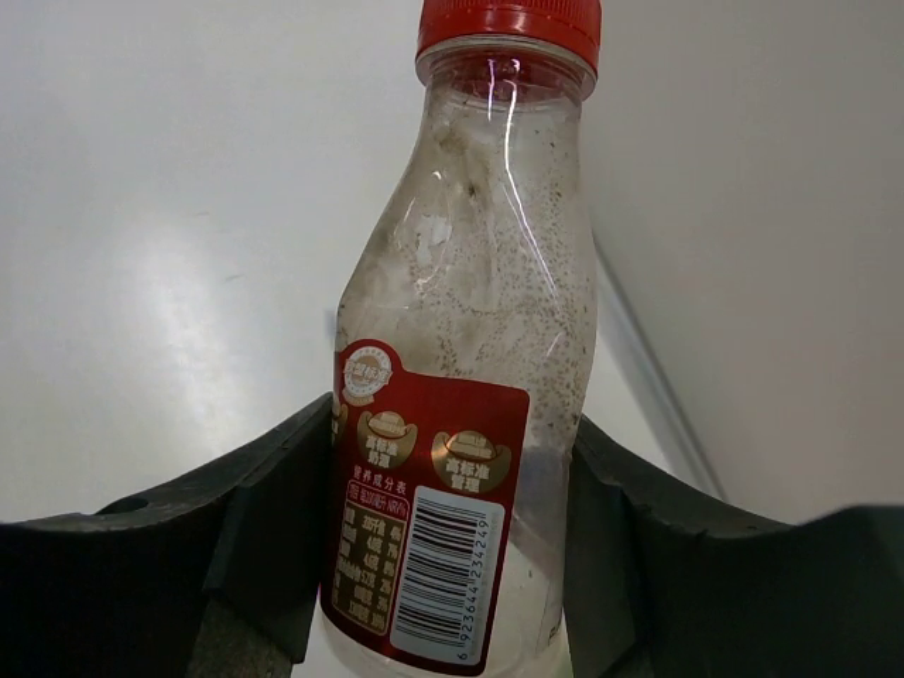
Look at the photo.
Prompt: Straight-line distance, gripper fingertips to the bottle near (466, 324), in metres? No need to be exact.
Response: 0.05 m.

